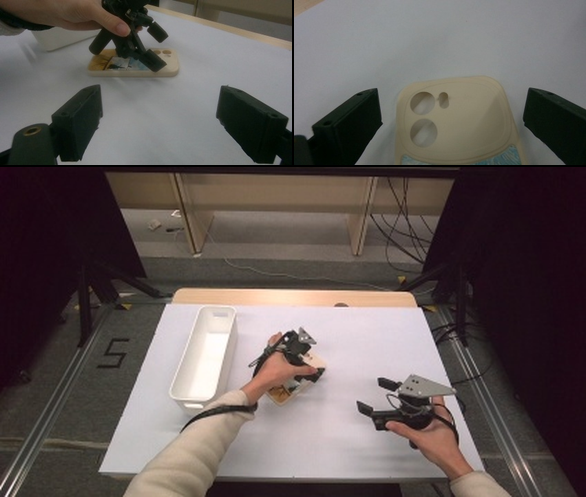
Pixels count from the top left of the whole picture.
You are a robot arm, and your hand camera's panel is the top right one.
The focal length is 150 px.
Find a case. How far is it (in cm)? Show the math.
Position in the image: (456, 117)
Endpoints: (397, 120), (513, 120)
Apparent span = 513 - 397 = 116 px
Physical span: about 8.1 cm
Distance from the camera = focal length * physical span / apparent span = 150 * 8.1 / 116 = 10.5 cm
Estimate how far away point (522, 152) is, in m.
0.093
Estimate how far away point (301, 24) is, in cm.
17.4
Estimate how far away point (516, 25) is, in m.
0.159
